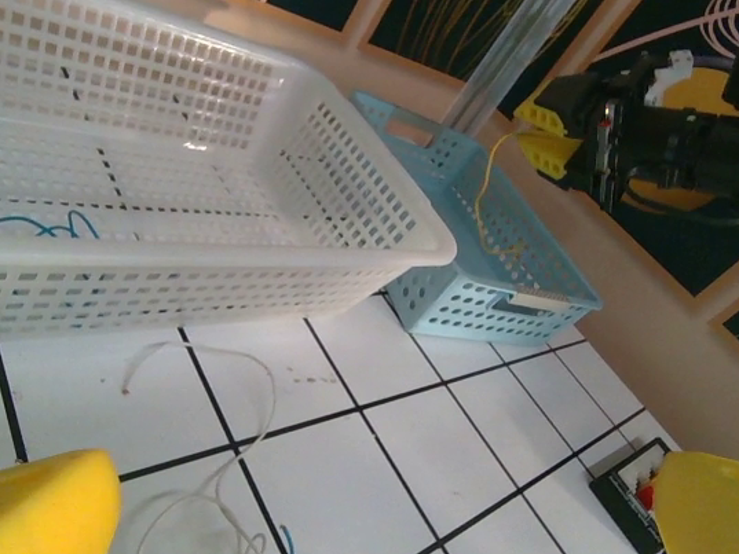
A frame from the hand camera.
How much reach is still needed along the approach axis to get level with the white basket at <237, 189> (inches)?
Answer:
approximately 15.7in
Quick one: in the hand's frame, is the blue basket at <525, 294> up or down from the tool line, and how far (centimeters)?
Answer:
14.1cm down
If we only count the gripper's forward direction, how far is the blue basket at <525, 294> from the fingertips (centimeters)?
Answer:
approximately 33.5cm
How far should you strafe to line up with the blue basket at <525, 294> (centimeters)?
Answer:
12.0cm right
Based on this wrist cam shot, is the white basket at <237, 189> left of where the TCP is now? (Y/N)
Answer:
Y
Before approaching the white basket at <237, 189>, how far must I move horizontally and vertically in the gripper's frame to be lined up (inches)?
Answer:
5.0in left and 2.7in down
